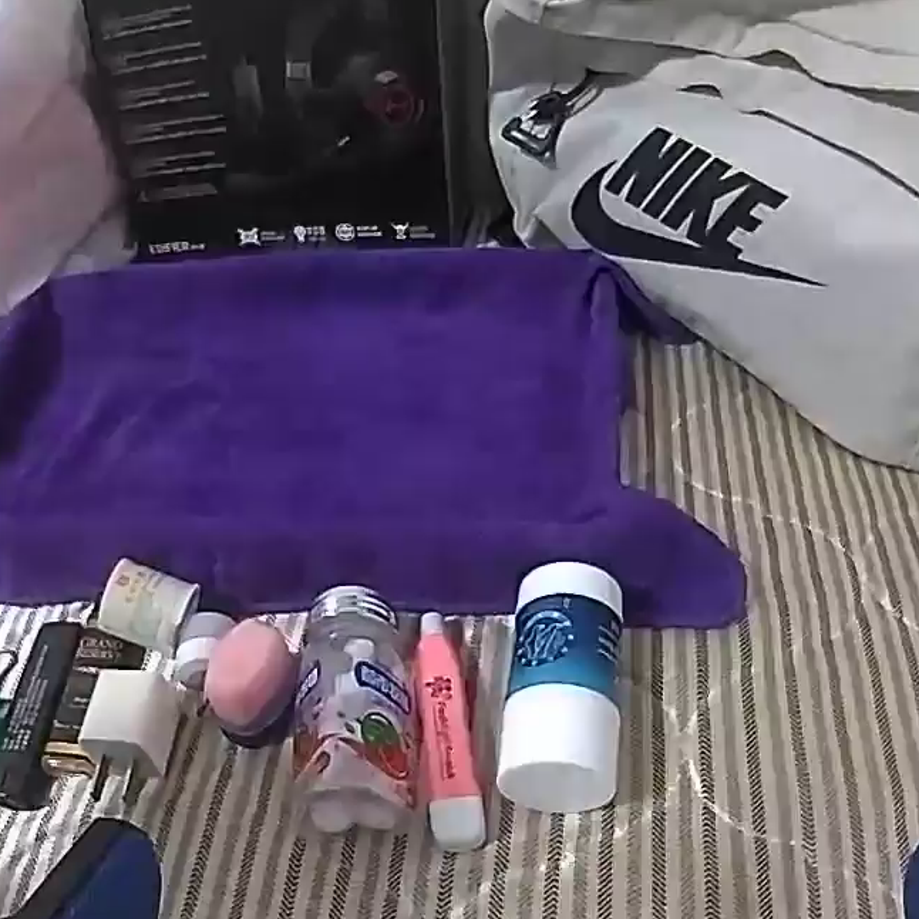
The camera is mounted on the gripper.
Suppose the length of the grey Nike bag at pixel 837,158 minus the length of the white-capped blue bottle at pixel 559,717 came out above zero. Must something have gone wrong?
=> no
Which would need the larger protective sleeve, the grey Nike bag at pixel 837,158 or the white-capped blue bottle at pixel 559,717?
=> the grey Nike bag
